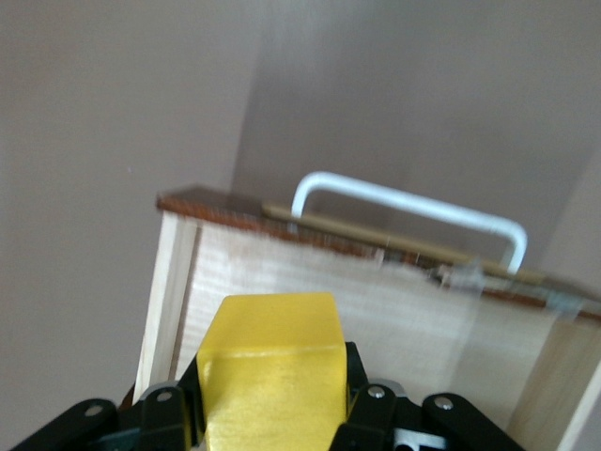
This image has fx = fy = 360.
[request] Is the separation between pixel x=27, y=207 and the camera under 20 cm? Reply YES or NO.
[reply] NO.
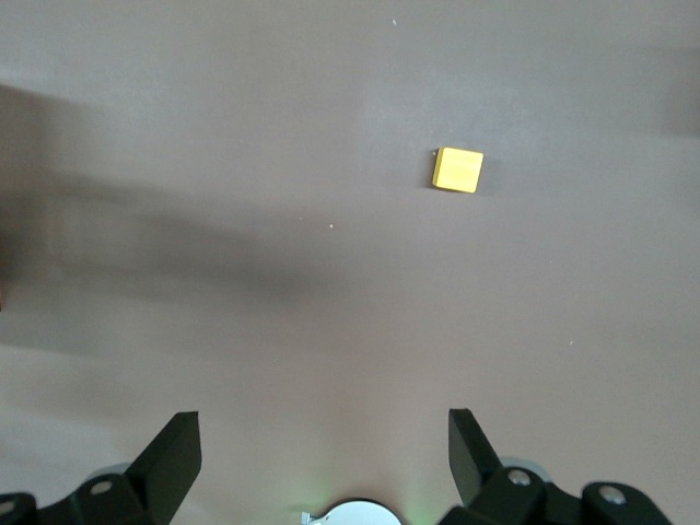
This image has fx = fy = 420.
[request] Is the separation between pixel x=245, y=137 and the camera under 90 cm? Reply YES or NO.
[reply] YES.
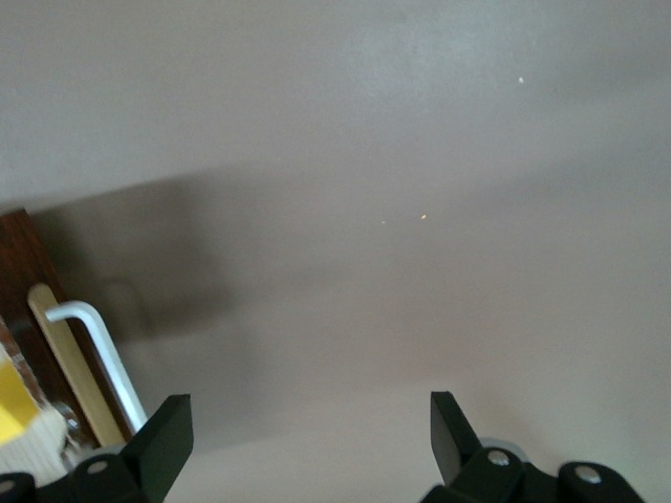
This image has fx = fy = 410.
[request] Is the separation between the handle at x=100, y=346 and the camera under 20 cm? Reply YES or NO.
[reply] NO.
